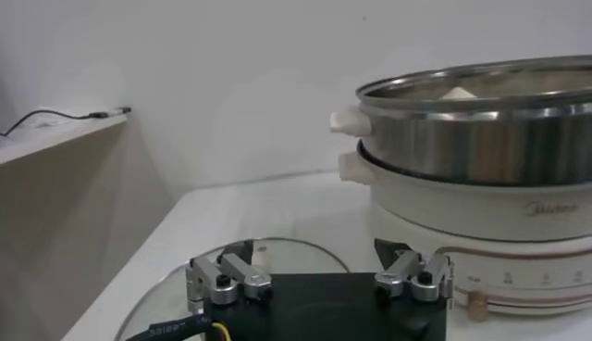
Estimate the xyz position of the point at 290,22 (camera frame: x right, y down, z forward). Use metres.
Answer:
(-0.011, -0.311, 0.621)

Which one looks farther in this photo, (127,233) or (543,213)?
(127,233)

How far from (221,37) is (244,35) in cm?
4.9

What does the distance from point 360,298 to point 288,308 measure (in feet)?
0.116

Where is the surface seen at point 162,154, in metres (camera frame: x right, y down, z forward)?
(-0.318, -0.050, 0.724)

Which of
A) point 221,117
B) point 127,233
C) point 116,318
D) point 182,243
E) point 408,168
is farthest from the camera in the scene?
point 127,233

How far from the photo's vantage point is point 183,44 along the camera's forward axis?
2.089ft

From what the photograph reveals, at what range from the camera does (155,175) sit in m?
0.743

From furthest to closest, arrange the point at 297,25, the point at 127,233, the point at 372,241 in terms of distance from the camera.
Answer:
the point at 127,233 > the point at 297,25 > the point at 372,241

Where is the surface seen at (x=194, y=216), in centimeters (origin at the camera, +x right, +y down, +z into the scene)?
(-20.5, 8.2, 61.5)

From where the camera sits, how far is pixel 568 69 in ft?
1.260

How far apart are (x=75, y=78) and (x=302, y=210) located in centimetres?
57.6

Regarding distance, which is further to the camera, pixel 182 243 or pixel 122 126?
pixel 122 126

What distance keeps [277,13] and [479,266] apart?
1.871 ft

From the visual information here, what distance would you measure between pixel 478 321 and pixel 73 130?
65.3 cm

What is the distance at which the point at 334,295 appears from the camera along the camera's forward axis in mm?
151

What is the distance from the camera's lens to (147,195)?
0.762 m

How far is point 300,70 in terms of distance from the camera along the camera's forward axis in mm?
654

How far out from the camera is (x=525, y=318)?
0.291m

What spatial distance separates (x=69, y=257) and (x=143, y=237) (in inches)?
8.81

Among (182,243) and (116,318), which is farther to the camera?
(182,243)

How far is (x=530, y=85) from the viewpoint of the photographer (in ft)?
1.361

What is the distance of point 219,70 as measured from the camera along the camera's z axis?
2.149 ft
